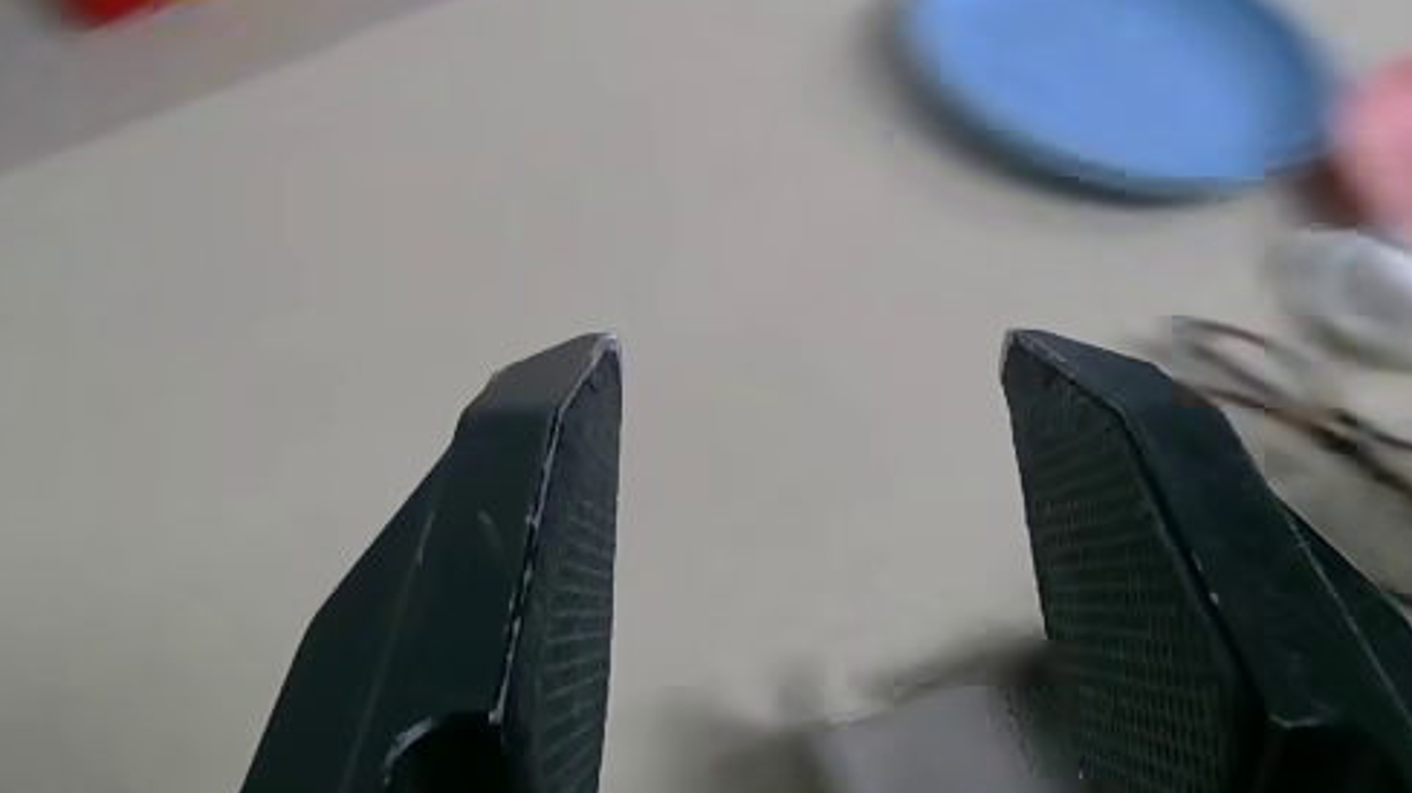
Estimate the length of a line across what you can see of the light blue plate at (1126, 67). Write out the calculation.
Actual size ≈ 18.3 cm
Endpoints: (907, 12), (1326, 117)
Apparent size = sqrt((1326 - 907)^2 + (117 - 12)^2) = 432 px
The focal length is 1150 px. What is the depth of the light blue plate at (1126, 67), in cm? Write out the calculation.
Distance from the camera = focal length * actual size / apparent size = 1150 * 18.3 / 432 = 48.7 cm
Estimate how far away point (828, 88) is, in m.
0.499
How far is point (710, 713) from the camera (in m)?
0.296
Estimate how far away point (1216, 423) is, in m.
0.077
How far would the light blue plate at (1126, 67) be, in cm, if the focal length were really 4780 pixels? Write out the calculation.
Distance from the camera = focal length * actual size / apparent size = 4780 * 18.3 / 432 = 202.5 cm
